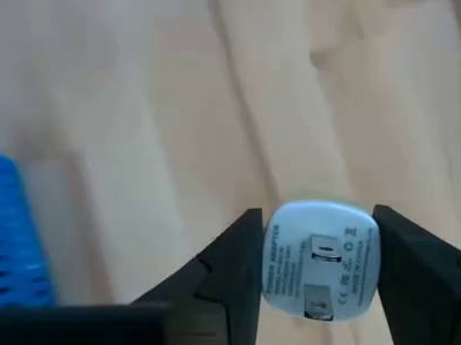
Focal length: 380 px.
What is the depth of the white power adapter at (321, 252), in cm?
9.5
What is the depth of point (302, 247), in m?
0.093
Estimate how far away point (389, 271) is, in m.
0.088
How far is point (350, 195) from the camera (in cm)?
18.5
